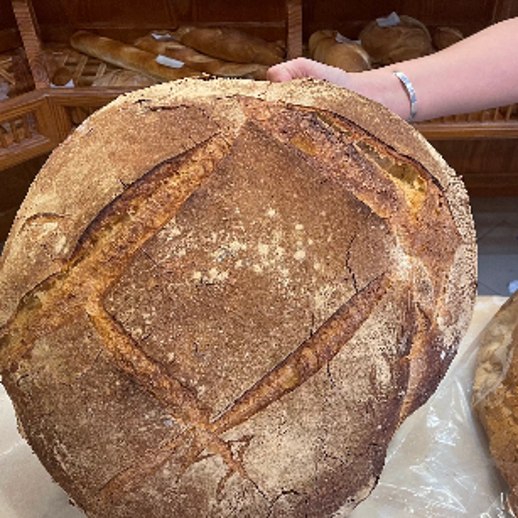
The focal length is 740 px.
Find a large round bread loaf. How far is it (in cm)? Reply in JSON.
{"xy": [230, 306], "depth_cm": 54.2}
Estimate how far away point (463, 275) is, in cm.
64.0
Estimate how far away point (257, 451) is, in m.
0.567
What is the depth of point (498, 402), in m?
0.685
